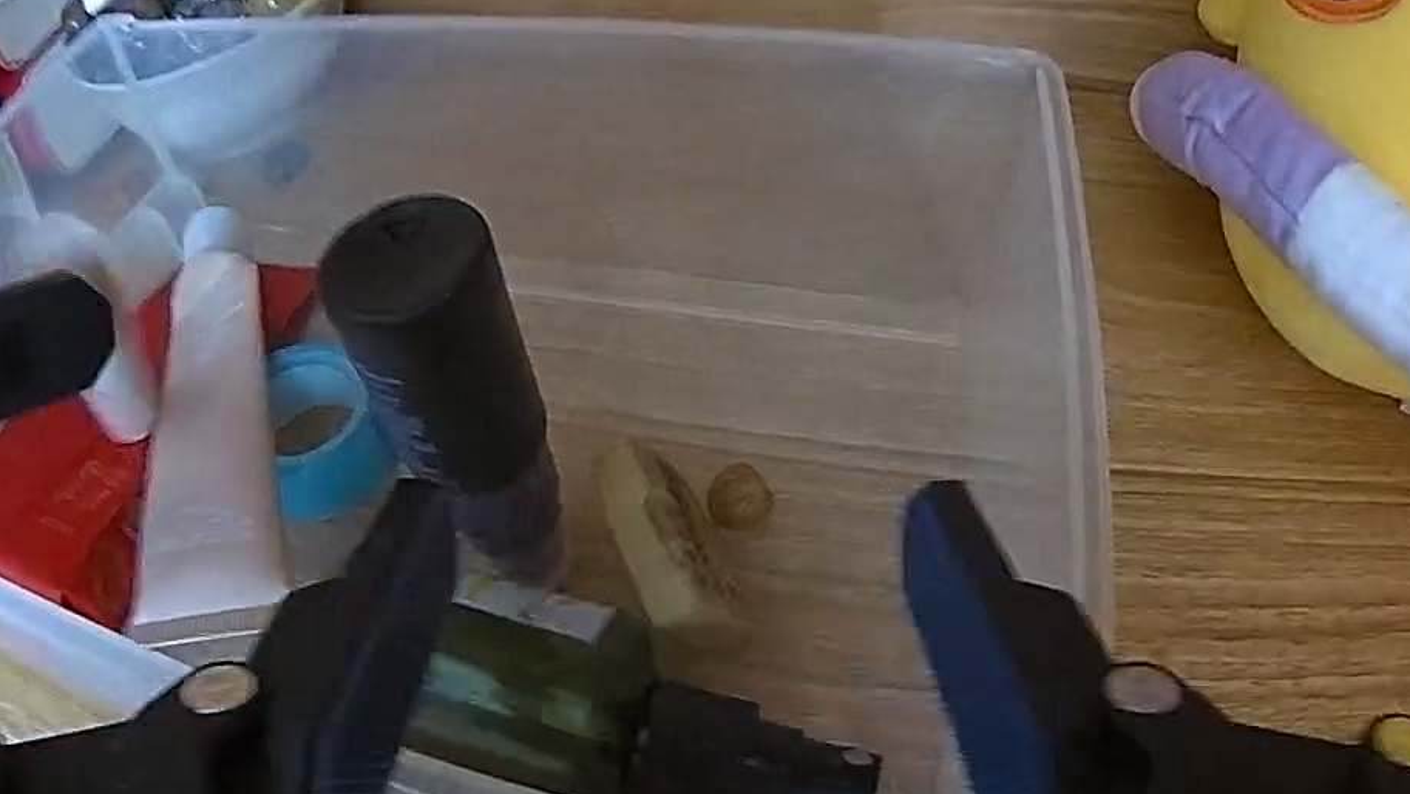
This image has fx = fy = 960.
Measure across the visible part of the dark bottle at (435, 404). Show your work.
Real span ~ 2.4 cm
Opposite edges: (382, 421), (534, 373)
Apparent span = sqrt((534 - 382)**2 + (421 - 373)**2) = 159 px
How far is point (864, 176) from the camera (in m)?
0.213
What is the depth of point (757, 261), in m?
0.239
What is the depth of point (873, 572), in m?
0.186
